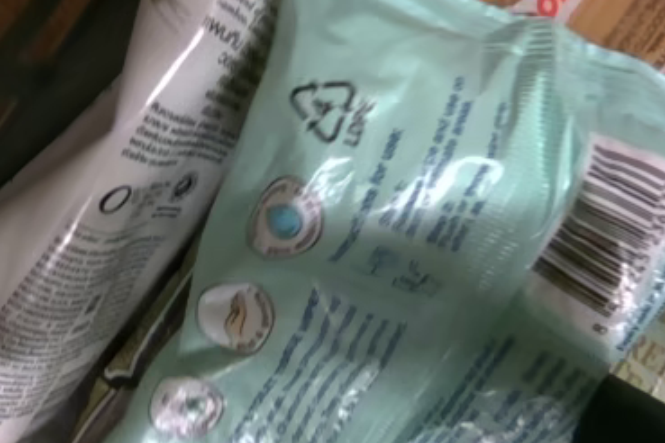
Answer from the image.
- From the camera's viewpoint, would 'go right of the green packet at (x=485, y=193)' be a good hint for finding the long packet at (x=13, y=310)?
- No
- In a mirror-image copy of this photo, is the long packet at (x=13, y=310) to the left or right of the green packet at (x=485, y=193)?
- Right
